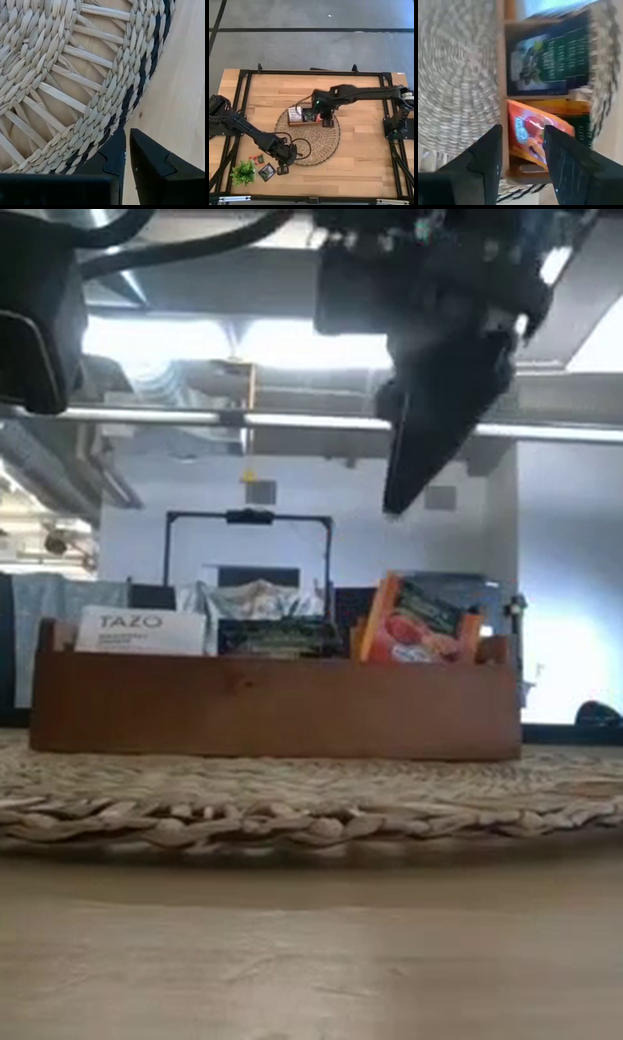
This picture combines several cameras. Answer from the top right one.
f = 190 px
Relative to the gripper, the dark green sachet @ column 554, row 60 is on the right.
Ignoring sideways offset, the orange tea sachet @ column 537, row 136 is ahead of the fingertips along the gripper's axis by 6.1 cm.
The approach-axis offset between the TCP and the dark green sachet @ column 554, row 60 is 9.0 cm.
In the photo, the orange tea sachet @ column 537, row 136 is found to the right of the gripper.
